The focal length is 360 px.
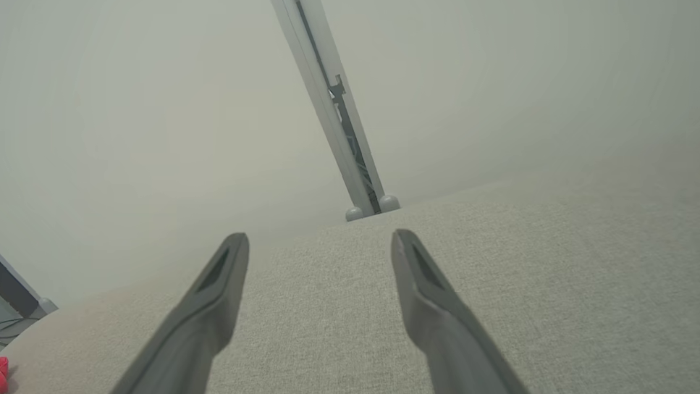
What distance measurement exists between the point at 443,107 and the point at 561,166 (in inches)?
10.99

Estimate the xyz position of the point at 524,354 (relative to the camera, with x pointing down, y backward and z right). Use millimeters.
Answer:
(96, -222, 106)

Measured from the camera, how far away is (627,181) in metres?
0.344

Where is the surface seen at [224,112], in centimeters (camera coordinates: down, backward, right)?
(-16.1, -66.4, -24.0)

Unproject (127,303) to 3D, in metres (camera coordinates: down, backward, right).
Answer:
(0.147, -0.460, -0.309)

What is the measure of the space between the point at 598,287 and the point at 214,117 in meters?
0.634

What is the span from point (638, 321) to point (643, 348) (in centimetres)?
2.0

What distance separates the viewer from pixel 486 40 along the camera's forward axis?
601 mm

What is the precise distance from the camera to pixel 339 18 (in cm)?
59.6

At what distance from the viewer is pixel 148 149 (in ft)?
2.290

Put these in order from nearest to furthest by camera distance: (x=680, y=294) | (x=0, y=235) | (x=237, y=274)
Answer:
(x=237, y=274)
(x=680, y=294)
(x=0, y=235)

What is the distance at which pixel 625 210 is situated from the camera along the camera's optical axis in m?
0.311

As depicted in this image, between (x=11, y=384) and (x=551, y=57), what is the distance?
2.921ft

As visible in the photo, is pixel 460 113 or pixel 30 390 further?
pixel 460 113

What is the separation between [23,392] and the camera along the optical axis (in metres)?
0.350

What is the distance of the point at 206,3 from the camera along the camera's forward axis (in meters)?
0.584

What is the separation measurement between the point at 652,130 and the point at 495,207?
18.57 inches

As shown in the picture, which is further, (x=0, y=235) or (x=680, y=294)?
(x=0, y=235)

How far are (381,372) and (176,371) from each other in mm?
205

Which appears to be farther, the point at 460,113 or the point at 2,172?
the point at 2,172

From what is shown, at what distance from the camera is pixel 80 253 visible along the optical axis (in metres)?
0.826

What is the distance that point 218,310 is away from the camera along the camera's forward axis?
76mm

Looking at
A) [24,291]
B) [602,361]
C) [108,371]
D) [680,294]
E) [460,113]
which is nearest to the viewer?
[602,361]
